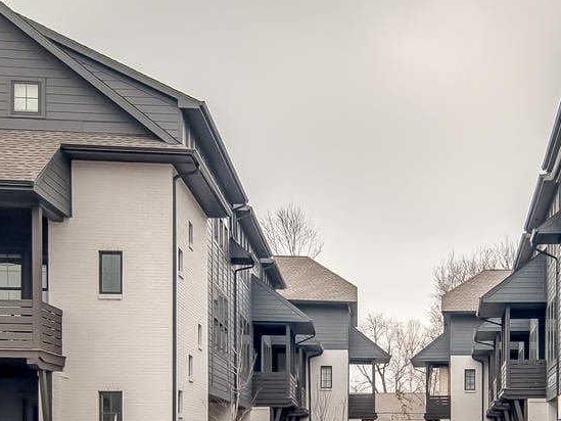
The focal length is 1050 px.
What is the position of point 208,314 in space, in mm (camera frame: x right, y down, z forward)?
(-1954, 2865, 29027)

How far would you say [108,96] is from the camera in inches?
950

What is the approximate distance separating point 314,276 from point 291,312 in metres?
13.2

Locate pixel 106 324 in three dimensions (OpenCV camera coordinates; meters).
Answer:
(-3.84, 2.55, 23.67)

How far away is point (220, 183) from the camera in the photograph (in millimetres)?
31259

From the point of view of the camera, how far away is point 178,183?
2492 centimetres

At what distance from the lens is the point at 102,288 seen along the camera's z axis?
2387 cm

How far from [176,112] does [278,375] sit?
15.9 m

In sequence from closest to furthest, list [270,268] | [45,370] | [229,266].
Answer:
[45,370]
[229,266]
[270,268]

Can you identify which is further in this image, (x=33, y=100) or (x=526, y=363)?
(x=526, y=363)

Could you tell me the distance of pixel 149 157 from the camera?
2378 centimetres

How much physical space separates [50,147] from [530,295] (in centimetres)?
1840

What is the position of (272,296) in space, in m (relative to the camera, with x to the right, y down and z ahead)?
(-0.30, 3.31, 40.14)

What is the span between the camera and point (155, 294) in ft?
78.2

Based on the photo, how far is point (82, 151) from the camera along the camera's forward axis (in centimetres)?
2359

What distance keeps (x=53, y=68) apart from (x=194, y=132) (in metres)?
3.82

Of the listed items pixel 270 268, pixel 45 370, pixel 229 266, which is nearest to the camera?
pixel 45 370

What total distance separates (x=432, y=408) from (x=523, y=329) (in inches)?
702

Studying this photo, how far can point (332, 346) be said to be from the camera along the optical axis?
2015 inches

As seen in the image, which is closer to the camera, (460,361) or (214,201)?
(214,201)

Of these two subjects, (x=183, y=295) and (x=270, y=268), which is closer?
(x=183, y=295)

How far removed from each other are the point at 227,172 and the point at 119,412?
9326 mm

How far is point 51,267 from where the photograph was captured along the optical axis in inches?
936
